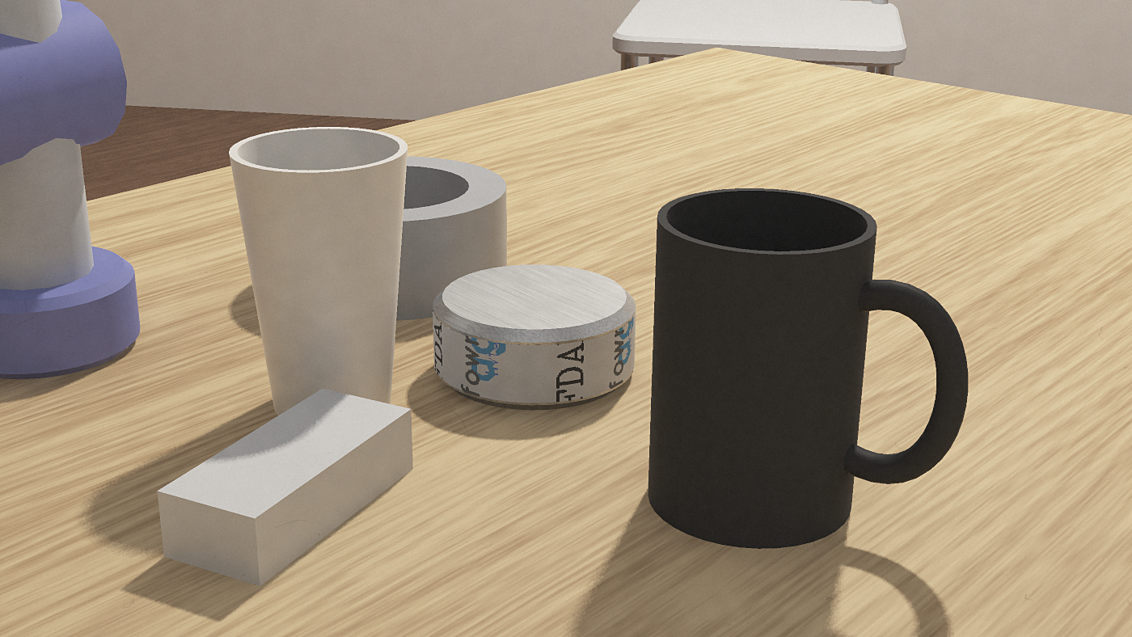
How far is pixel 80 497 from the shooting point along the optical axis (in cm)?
52.0

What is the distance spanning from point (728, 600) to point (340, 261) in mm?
192

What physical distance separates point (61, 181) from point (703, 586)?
322 millimetres

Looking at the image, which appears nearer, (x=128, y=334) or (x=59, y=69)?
(x=59, y=69)

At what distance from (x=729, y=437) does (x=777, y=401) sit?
0.020 meters

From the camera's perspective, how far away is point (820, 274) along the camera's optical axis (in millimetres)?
458

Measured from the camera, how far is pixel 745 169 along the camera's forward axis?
3.042ft

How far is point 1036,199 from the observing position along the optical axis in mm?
872

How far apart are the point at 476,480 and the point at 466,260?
174 mm

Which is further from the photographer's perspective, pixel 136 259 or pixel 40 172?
pixel 136 259

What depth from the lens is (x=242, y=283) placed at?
725 millimetres

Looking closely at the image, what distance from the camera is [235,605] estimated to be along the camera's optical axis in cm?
45.6

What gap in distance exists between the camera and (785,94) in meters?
1.124

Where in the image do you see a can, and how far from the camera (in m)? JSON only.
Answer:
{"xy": [534, 336], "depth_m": 0.577}

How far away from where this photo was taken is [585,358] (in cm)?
58.4

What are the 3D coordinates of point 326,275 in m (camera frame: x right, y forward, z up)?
(-0.089, 0.544, 0.016)

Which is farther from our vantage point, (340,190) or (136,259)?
(136,259)

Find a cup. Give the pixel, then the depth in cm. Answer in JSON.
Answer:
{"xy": [323, 255], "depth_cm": 54.0}

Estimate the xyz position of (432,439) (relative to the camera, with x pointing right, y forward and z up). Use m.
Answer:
(-0.052, 0.565, -0.047)
